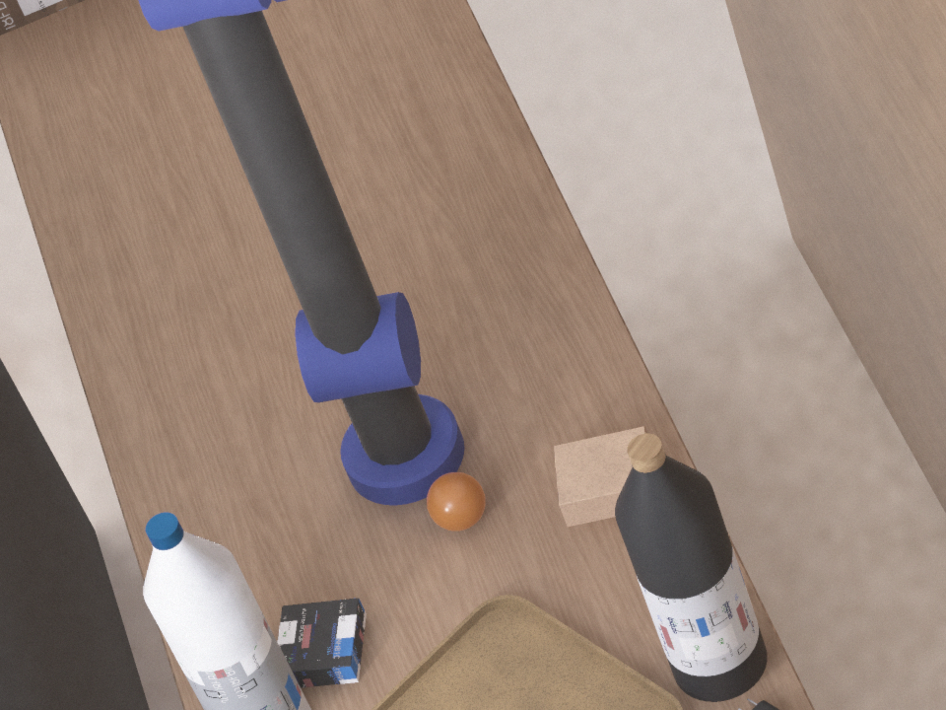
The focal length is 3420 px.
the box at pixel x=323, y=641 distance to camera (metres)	3.22
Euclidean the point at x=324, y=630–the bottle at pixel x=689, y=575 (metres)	0.43
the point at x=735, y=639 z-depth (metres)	3.04
